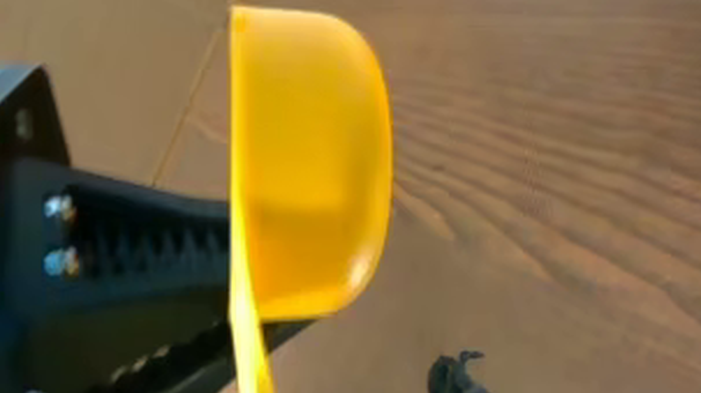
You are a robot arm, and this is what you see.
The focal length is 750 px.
> At what distance from the camera does pixel column 382, row 116 appear?
about 13.0 centimetres
> depth of pixel column 588, row 340
about 35.9 centimetres
> Give the 3D distance separating pixel column 475, row 253 and pixel column 655, row 125.
about 11.2 centimetres
> So how far is the scoop at column 308, row 158 from pixel column 588, row 340?
about 27.0 centimetres
